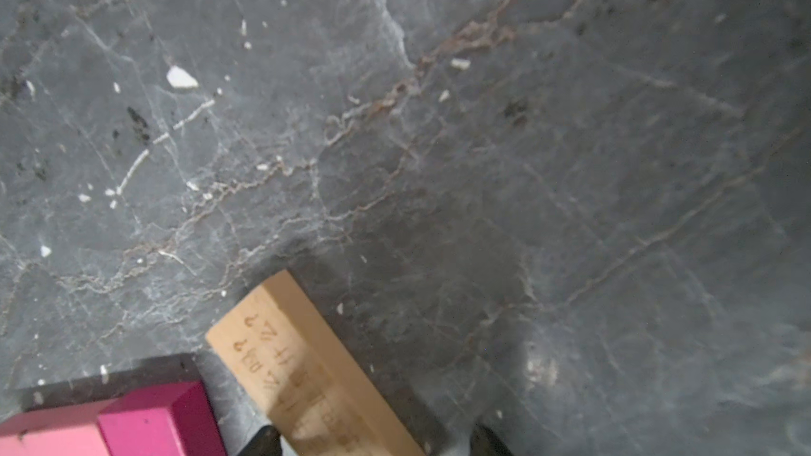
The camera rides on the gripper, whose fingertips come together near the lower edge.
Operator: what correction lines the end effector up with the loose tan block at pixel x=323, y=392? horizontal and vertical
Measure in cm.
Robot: left by 2 cm and up by 2 cm
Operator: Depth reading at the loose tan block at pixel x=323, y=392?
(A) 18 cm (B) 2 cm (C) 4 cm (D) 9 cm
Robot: D
